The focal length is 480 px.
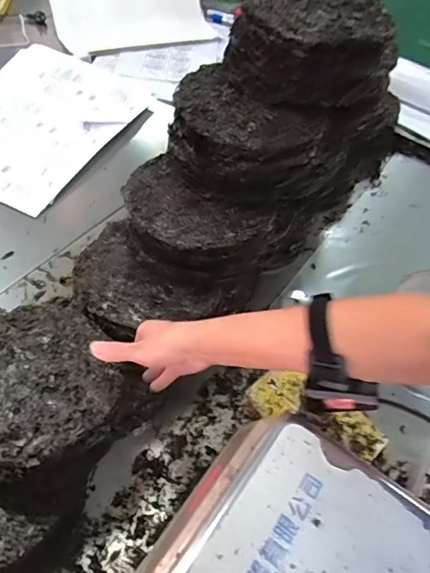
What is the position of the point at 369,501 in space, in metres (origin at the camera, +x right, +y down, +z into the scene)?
(0.129, 0.180, 0.415)

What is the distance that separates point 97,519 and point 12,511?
0.422 ft

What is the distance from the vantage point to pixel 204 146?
0.63 meters

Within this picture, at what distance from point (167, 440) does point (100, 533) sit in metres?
0.15

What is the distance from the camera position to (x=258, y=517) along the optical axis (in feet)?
1.29

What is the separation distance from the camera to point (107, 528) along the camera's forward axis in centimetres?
63.6

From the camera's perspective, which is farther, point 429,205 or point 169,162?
point 429,205

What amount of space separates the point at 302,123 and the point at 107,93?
2.401 feet

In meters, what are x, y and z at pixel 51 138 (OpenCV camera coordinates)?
(-0.373, -0.340, 1.078)

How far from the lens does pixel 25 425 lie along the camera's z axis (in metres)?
0.52

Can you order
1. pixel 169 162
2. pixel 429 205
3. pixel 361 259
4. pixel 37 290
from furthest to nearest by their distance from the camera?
pixel 429 205
pixel 361 259
pixel 37 290
pixel 169 162

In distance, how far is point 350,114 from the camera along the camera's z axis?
0.75 m

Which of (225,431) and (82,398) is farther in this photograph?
(225,431)

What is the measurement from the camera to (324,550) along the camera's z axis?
1.278 feet

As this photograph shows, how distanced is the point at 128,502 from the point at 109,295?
0.28 meters

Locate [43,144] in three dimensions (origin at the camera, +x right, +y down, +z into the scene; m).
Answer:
(-0.387, -0.321, 1.064)

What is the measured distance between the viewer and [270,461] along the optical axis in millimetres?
423

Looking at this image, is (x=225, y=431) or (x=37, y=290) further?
(x=37, y=290)

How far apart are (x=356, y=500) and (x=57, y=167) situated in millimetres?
888

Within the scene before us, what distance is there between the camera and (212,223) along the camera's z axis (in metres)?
0.65

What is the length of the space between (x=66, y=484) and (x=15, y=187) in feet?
2.13

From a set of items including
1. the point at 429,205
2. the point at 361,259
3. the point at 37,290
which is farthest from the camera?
the point at 429,205

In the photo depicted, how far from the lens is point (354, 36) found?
0.61 m
